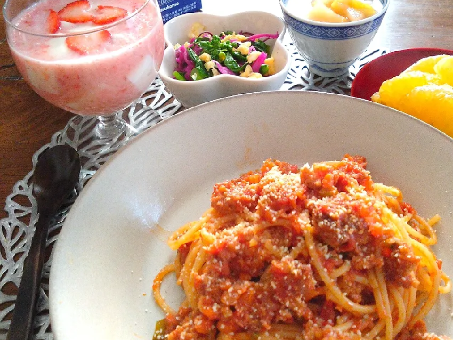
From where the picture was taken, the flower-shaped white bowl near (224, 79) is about 48.6 centimeters away.
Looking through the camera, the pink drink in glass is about 43.9 centimeters away.
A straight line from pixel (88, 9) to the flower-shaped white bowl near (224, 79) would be 11.3 centimeters long.
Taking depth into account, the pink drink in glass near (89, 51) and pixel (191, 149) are 9.7 centimeters apart.
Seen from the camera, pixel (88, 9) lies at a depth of 47.3 centimeters.
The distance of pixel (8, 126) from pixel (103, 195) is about 14.5 centimeters.
